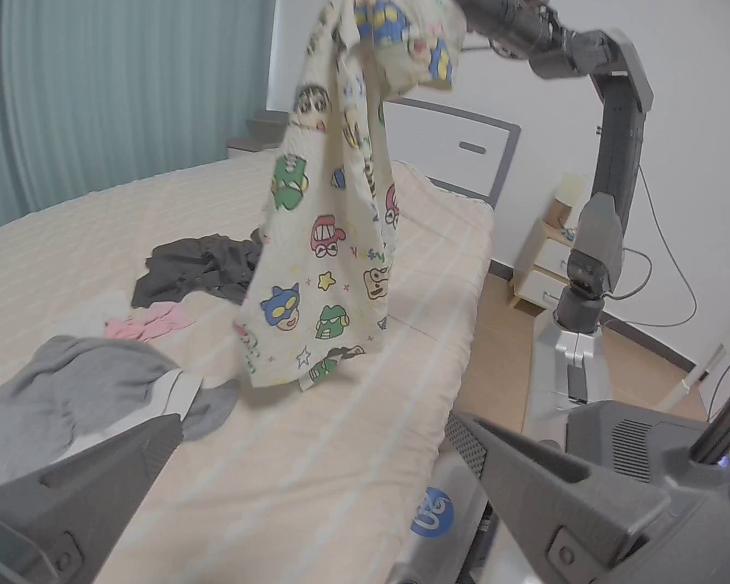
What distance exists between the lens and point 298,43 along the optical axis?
1.506 metres

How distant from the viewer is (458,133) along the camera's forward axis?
1.430 m

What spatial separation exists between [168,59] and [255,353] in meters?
1.791

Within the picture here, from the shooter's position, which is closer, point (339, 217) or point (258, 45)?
point (339, 217)

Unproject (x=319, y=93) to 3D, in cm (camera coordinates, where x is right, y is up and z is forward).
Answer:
(-3.1, 15.7, 19.1)

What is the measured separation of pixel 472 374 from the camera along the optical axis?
1.124m

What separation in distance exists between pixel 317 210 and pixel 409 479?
0.353 m

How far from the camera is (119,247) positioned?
1.847 feet

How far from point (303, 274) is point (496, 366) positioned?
46.04 inches

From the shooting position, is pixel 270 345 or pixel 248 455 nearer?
pixel 270 345

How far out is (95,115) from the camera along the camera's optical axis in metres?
0.823

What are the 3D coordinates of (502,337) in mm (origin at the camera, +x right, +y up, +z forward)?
(669, -219, 1333)

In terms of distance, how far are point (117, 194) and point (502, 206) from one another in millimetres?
1891

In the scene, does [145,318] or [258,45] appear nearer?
[145,318]

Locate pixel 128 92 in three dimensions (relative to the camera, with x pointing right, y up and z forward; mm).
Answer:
(-1166, 1030, 917)

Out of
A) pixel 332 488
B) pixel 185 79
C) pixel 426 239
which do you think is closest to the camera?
pixel 332 488

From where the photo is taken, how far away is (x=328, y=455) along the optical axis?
336 millimetres

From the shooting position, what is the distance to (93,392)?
0.213 m

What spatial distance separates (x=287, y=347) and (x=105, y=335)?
33.4 cm

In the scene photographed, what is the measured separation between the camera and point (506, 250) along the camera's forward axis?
5.345 feet

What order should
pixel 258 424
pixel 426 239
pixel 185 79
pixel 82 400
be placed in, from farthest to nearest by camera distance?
1. pixel 185 79
2. pixel 426 239
3. pixel 258 424
4. pixel 82 400

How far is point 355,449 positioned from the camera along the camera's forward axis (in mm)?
353

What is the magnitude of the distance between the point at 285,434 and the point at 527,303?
163.6 centimetres
